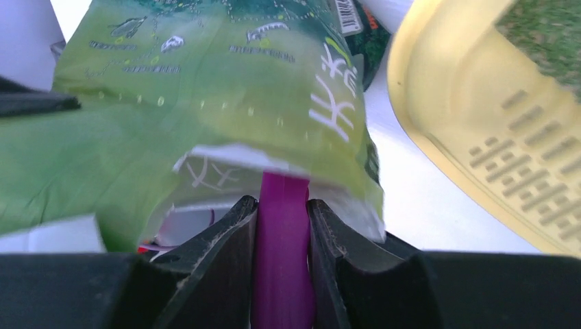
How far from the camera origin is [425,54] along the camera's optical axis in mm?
156

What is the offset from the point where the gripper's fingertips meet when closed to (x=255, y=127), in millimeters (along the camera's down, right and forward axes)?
(-34, -12, -18)

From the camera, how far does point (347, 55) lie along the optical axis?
0.18 metres

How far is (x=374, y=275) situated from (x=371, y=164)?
4.74 inches

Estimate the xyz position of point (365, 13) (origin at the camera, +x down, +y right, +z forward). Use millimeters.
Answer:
(-122, 63, 239)

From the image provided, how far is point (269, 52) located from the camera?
0.15 meters

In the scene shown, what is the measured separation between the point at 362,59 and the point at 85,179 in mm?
210

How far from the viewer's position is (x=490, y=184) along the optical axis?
0.588ft

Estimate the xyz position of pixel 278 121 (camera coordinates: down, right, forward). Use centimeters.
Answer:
(-1.9, -0.4, 13.4)

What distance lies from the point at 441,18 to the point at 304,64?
0.231 feet

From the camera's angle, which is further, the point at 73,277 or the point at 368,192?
the point at 368,192

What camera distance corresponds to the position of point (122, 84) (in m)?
0.15

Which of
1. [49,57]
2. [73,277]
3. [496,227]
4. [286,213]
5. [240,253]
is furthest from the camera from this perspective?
[49,57]

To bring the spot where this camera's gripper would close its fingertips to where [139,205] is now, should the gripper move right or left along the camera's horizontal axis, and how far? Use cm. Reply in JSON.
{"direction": "left", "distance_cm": 5.8}

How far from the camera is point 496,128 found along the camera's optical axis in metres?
0.16

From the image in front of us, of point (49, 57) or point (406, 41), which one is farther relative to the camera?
point (49, 57)

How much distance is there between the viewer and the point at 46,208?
11.1 centimetres

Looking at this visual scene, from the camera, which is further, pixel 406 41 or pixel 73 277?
pixel 406 41

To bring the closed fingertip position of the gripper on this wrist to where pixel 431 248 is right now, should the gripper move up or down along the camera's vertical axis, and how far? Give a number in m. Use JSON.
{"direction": "down", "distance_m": 0.086}

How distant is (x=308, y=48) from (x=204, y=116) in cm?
6.7

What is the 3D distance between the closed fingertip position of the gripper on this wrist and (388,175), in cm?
21.4

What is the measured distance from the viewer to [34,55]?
0.56 metres

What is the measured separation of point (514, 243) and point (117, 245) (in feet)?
1.15

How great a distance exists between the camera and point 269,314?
0.298 feet

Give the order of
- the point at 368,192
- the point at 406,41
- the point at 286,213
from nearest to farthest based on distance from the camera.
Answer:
the point at 286,213 < the point at 368,192 < the point at 406,41

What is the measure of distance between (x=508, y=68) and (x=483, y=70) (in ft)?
0.04

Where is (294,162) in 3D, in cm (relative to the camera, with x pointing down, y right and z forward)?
(0.0, 0.3, 12.7)
